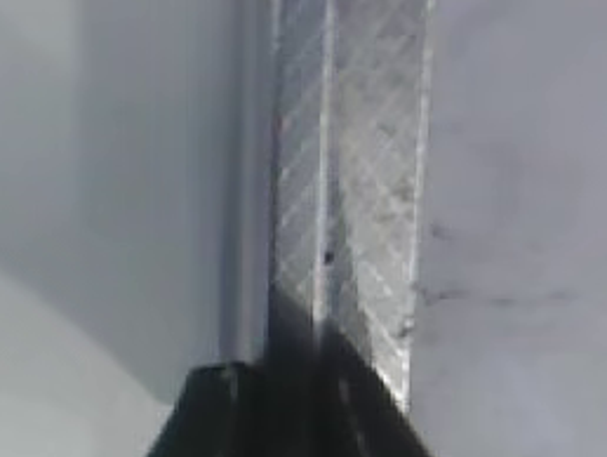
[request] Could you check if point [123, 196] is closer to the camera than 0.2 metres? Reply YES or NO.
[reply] YES.
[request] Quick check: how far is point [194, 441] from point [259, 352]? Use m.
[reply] Around 0.028 metres.
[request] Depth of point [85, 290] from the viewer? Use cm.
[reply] Around 12.6 centimetres.
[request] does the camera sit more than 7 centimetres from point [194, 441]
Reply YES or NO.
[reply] YES.
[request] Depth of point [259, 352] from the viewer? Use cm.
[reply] Around 12.7 centimetres.
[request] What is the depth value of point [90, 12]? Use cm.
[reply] Around 11.4 centimetres.
